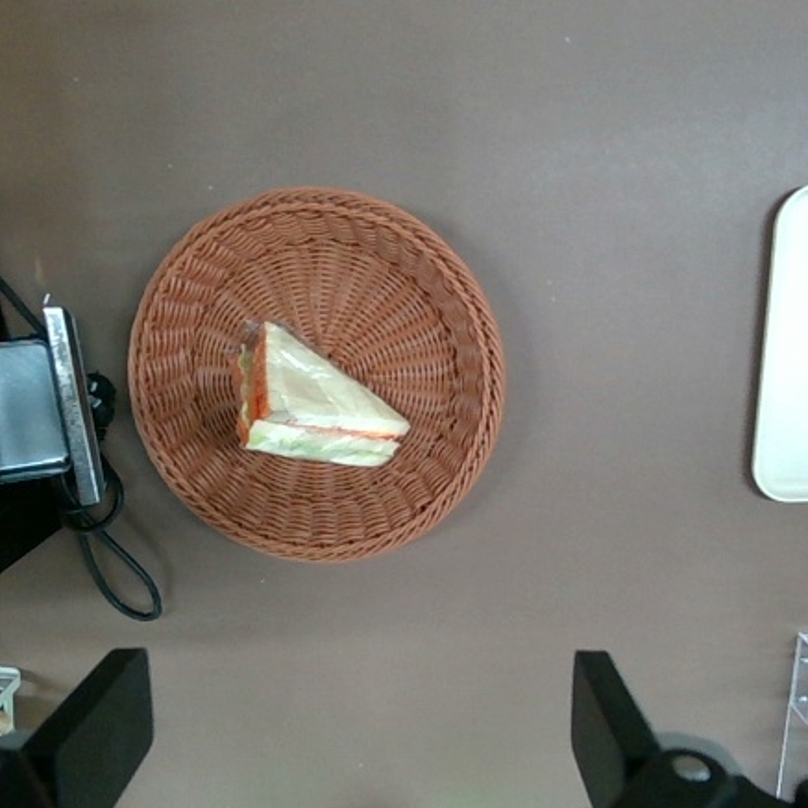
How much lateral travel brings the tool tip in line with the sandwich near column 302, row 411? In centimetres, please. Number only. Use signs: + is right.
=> -6.8
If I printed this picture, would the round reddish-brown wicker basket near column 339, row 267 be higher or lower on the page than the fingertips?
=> Higher
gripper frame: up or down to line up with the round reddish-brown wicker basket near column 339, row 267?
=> up
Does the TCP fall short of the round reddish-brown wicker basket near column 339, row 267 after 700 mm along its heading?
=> No
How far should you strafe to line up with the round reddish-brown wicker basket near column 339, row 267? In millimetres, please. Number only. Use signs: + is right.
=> -51
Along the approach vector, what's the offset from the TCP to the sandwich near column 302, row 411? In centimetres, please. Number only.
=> 34.1
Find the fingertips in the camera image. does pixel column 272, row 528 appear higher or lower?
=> Higher
